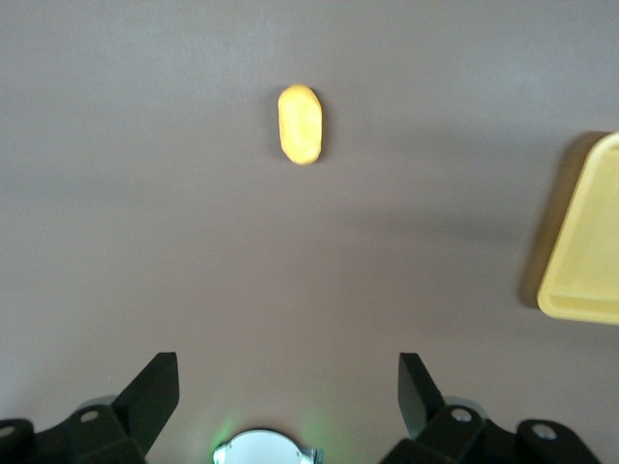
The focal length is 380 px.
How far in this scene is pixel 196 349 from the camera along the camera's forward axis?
2.065ft

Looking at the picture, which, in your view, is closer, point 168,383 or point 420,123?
point 168,383

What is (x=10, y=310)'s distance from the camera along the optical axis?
62.9 centimetres

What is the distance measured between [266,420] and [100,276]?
379mm

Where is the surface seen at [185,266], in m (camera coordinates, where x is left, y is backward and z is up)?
(0.195, -0.574, -0.046)

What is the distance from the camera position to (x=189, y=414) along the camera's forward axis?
2.239 ft

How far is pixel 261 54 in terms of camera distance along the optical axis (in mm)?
462

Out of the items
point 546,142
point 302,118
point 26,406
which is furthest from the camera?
point 26,406

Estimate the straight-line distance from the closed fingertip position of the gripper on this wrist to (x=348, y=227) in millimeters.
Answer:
382

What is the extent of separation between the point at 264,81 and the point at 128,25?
7.10 inches

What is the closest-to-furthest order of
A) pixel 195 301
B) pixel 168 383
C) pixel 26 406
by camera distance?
pixel 168 383, pixel 195 301, pixel 26 406

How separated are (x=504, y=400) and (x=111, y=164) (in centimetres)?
71.8

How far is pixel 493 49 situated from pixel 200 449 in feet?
2.657

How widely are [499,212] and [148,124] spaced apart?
0.492m

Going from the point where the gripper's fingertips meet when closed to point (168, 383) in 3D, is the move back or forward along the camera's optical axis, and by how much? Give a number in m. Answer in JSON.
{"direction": "back", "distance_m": 0.021}

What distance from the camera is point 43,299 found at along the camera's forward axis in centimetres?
61.5

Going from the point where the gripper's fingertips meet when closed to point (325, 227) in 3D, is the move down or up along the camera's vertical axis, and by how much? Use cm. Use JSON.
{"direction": "up", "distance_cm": 7.4}

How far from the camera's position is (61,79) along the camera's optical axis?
1.604 feet

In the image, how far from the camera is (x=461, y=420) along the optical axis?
0.102 m

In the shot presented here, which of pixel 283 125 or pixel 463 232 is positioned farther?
pixel 463 232

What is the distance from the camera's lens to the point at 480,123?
0.472 metres

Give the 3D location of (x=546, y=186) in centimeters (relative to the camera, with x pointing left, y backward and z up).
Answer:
(-31.2, -49.5, 6.7)

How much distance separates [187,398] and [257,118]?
50.5cm

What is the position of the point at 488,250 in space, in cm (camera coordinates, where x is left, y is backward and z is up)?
(-25.2, -53.3, -2.1)

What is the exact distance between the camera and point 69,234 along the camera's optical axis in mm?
569

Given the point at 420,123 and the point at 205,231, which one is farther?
the point at 205,231

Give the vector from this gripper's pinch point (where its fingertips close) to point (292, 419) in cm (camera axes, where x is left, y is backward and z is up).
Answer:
(2.5, -50.5, -26.6)
